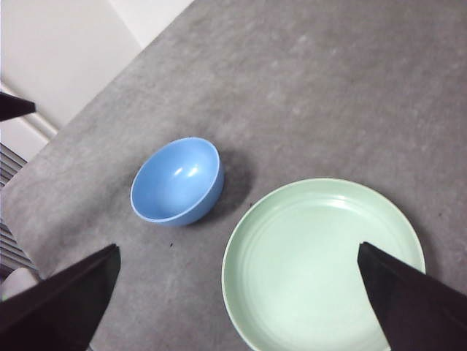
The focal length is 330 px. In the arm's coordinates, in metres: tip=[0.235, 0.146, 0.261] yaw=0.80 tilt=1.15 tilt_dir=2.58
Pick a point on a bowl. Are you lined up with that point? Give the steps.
Bowl: pixel (176, 182)
Where the gripper would land if it went straight down: below the picture
Gap right in the picture ≈ -0.198 m
Gap up in the picture ≈ 0.262 m
Picture right, in the arm's axes = (cos(yaw), sin(yaw)) = (cos(0.80), sin(0.80)) = (0.697, 0.717)
Picture up, in the arm's axes = (-sin(yaw), cos(yaw)) = (-0.717, 0.697)
Move = gap right × picture right + gap up × picture up = -0.198 × (0.697, 0.717) + 0.262 × (-0.717, 0.697) = (-0.326, 0.041) m
New position = tip + move = (0.235, 0.146) + (-0.326, 0.041) = (-0.091, 0.187) m
Length of the move = √((-0.326)² + 0.041²) = 0.329 m
Lined up (within 0.02 m)? 0.329 ≥ 0.02, so no
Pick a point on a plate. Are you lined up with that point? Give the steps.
Plate: pixel (321, 267)
Where the gripper would land if it went straight down: below the picture
Gap right in the picture ≈ -0.008 m
Gap up in the picture ≈ 0.099 m
Picture right, in the arm's axes = (cos(yaw), sin(yaw)) = (cos(0.80), sin(0.80)) = (0.697, 0.717)
Picture up, in the arm's axes = (-sin(yaw), cos(yaw)) = (-0.717, 0.697)
Move = gap right × picture right + gap up × picture up = -0.008 × (0.697, 0.717) + 0.099 × (-0.717, 0.697) = (-0.077, 0.063) m
New position = tip + move = (0.235, 0.146) + (-0.077, 0.063) = (0.158, 0.209) m
Length of the move = √((-0.077)² + 0.063²) = 0.099 m
Lined up (within 0.02 m)? 0.099 ≥ 0.02, so no
